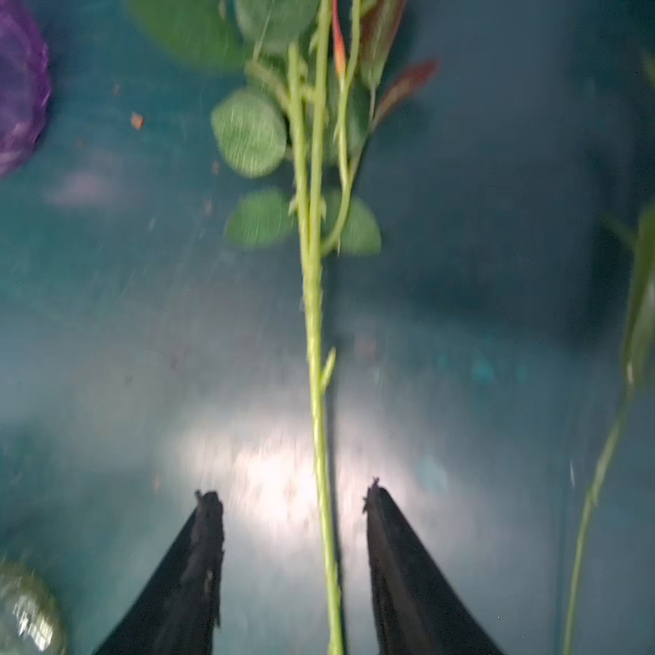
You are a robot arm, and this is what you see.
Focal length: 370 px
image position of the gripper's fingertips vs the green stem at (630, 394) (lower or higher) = lower
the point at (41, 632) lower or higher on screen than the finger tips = lower
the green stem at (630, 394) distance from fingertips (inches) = 4.9
